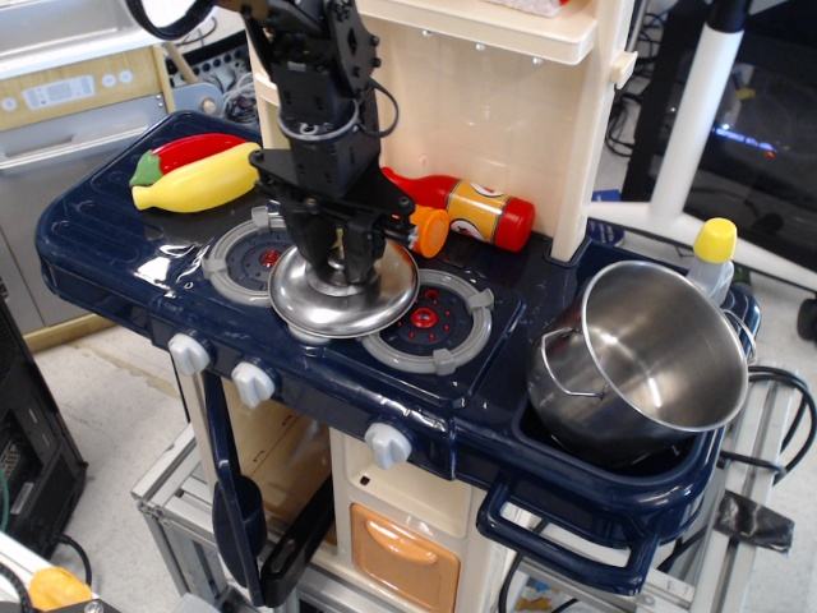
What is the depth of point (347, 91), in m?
0.36
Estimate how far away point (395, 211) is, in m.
0.40
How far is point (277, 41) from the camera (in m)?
0.37
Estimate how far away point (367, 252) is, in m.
0.42
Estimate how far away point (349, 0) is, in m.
0.32
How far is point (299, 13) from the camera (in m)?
0.29
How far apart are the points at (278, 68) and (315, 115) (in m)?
0.03
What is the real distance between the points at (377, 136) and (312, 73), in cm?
7.5
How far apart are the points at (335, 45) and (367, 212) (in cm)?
10.2
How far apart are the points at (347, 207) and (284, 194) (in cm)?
3.7
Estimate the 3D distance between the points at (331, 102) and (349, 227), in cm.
7.7
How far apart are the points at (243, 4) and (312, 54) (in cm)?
5.7
